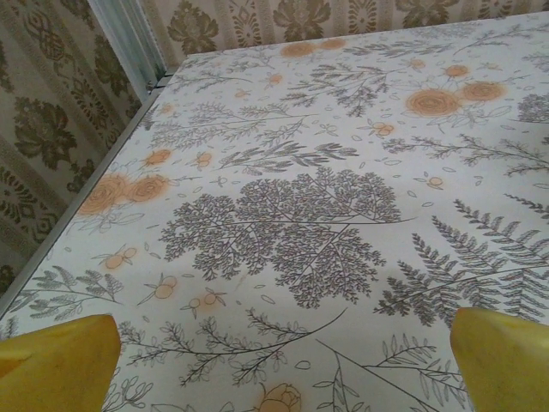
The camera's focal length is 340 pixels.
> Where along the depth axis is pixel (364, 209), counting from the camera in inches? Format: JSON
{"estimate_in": 8.3}
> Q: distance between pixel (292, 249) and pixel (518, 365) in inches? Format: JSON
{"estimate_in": 5.4}
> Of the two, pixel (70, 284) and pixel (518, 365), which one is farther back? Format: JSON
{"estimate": "pixel (70, 284)"}
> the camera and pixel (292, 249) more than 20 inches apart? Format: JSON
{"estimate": false}
